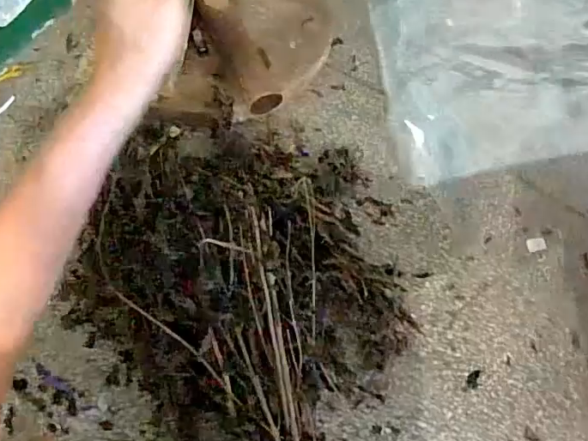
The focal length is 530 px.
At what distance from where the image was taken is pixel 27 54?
2.619 ft

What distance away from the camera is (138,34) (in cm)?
27.3

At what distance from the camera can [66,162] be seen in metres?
0.27

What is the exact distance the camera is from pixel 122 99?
0.28 metres

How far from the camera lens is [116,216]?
581mm

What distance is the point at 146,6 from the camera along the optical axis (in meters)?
0.27

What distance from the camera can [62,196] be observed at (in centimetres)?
27.3

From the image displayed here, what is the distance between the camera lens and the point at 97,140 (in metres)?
0.28
